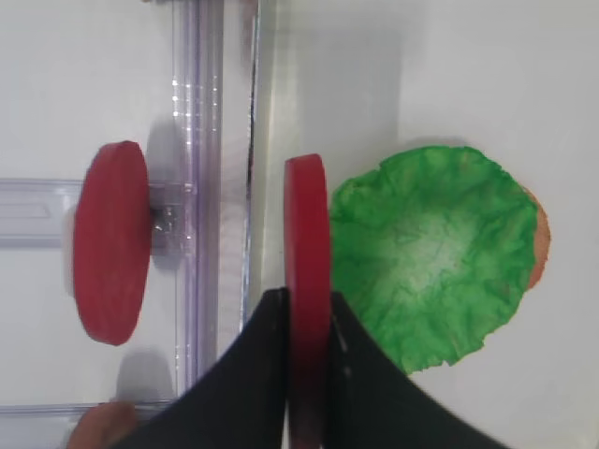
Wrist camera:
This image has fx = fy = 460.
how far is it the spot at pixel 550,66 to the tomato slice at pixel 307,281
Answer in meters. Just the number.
0.199
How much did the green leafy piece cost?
The photo can't tell me what the green leafy piece cost.
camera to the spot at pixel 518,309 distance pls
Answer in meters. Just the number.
0.264
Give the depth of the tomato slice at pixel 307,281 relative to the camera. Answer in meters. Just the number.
0.094
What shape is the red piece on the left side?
A flat-sided half-oval
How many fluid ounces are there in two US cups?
Two US cups hold 16 US fluid ounces.
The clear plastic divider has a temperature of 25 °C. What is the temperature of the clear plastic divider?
The clear plastic divider is at 25 °C.
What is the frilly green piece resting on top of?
It is lying on top of a brownish-orange item that peeks out at its right edge.
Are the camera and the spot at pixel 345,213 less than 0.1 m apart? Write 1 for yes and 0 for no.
0
